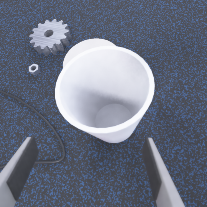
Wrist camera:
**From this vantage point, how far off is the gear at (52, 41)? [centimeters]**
23.0 cm

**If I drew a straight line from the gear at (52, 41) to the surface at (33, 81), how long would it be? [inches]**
2.4 in

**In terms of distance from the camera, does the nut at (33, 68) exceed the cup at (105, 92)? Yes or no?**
yes

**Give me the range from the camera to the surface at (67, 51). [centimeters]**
23.6 cm

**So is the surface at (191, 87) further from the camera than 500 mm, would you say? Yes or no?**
no

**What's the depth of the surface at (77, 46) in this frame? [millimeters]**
211 mm

